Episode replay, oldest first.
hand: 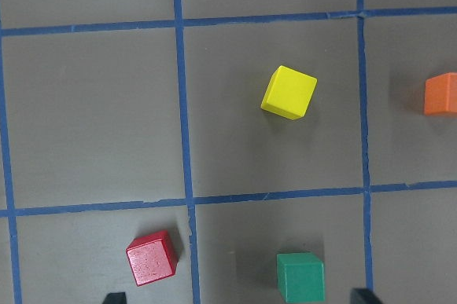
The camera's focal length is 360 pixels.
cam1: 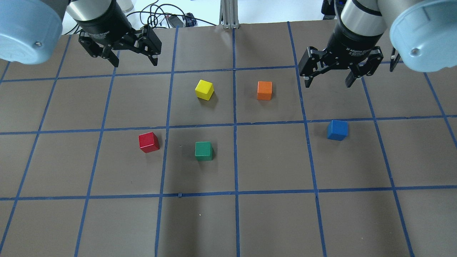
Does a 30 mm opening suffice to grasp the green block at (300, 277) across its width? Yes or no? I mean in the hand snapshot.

No.

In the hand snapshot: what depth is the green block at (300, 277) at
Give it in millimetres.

450

